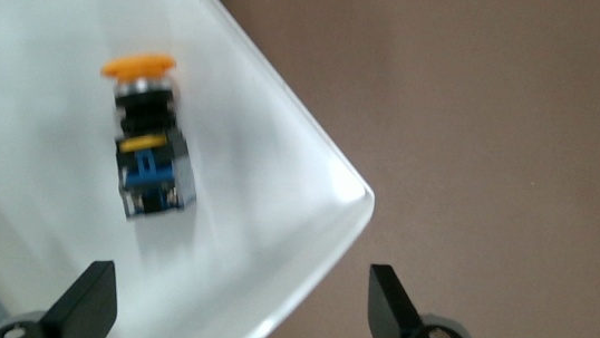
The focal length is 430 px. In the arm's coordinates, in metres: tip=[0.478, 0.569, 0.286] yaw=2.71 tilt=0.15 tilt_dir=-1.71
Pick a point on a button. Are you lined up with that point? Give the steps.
Button: pixel (147, 141)
Spot straight below the gripper: (260, 226)
Gap right in the picture: about -0.052 m
Gap up in the picture: about 0.050 m
Picture right, in the arm's axes = (cos(yaw), sin(yaw)) = (cos(2.71), sin(2.71)) = (-0.908, 0.418)
Picture up, in the arm's axes = (-sin(yaw), cos(yaw)) = (-0.418, -0.908)
Move = gap right * picture right + gap up * picture up = -0.052 * (-0.908, 0.418) + 0.050 * (-0.418, -0.908) = (0.026, -0.067) m
Goal = tip + move = (0.478, 0.569) + (0.026, -0.067) = (0.504, 0.502) m
Length of the move = sqrt(0.026^2 + (-0.067)^2) = 0.072 m
Lined up (within 0.02 m)? 0.072 >= 0.02, so no
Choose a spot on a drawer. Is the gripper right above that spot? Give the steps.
Drawer: pixel (283, 128)
Spot straight below the gripper: (260, 226)
Gap right in the picture: about 0.013 m
Gap up in the picture: about 0.055 m
Picture right, in the arm's axes = (cos(yaw), sin(yaw)) = (cos(2.71), sin(2.71)) = (-0.908, 0.418)
Picture up, in the arm's axes = (-sin(yaw), cos(yaw)) = (-0.418, -0.908)
Move = gap right * picture right + gap up * picture up = 0.013 * (-0.908, 0.418) + 0.055 * (-0.418, -0.908) = (-0.035, -0.045) m
Goal = tip + move = (0.478, 0.569) + (-0.035, -0.045) = (0.443, 0.524) m
Length of the move = sqrt((-0.035)^2 + (-0.045)^2) = 0.057 m
Lined up (within 0.02 m)? 0.057 >= 0.02, so no
